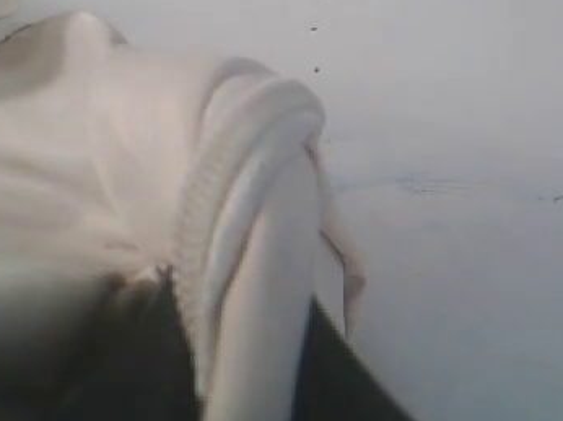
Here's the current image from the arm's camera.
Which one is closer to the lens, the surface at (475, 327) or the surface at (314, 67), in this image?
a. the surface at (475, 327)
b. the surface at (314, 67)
a.
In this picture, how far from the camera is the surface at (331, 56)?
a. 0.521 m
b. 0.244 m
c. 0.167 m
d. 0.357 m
d.
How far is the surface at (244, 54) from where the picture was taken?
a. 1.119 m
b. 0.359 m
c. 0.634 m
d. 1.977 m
b.
